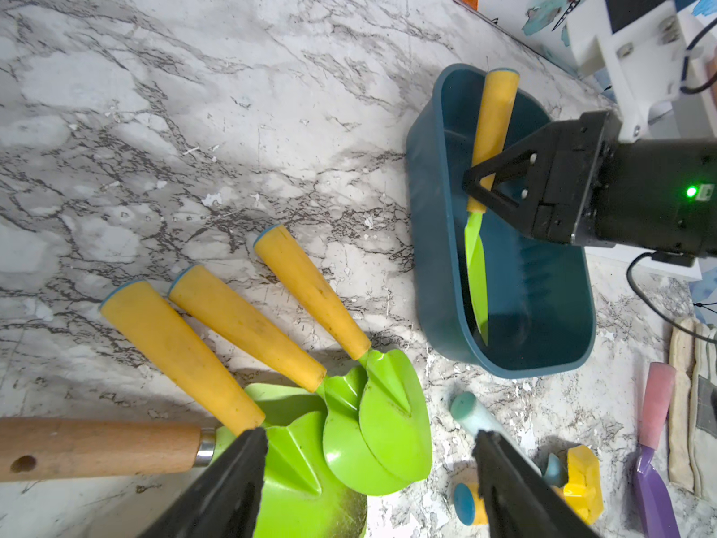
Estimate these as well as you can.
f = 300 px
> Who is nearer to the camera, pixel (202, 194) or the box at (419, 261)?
Pixel (202, 194)
